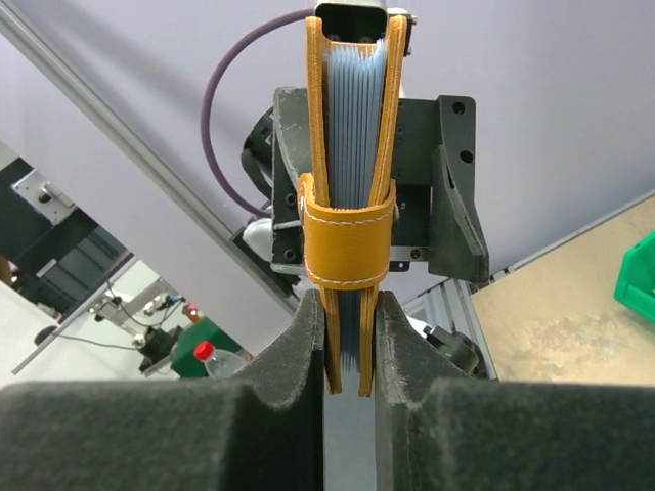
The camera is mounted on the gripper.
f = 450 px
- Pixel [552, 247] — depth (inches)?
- About 30.0 inches
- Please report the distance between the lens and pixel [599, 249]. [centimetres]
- About 67.2 centimetres
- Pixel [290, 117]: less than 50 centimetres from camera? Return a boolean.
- True
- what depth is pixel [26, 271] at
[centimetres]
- About 108.5 centimetres
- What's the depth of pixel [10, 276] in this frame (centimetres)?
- About 290.1 centimetres
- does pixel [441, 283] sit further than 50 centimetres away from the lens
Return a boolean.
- True
